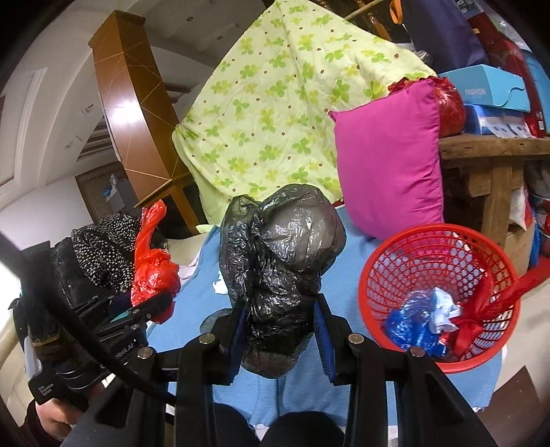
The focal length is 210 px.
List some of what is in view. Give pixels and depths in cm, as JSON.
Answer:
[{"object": "pink pillow", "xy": [388, 165], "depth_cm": 35.8}]

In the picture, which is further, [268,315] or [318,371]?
[318,371]

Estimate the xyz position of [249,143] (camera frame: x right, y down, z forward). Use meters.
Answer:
(-0.167, -0.571, 1.121)

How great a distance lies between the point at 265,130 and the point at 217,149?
322 mm

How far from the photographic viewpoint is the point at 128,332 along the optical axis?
0.375ft

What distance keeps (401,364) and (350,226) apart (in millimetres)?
670

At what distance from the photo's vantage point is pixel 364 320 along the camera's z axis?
0.713 ft

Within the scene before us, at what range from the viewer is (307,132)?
1.020 metres

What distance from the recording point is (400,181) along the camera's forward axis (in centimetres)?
34.4

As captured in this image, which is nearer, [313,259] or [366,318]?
[313,259]

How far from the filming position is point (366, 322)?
213 mm

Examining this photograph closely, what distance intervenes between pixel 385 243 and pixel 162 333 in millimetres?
681

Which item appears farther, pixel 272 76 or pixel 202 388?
pixel 272 76

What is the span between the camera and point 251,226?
0.380 feet

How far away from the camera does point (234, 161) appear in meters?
1.167

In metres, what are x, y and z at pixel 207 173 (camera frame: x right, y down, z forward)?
(-0.421, -0.412, 1.162)

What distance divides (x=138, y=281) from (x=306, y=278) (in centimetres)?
18.3

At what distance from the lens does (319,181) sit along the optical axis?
3.359ft
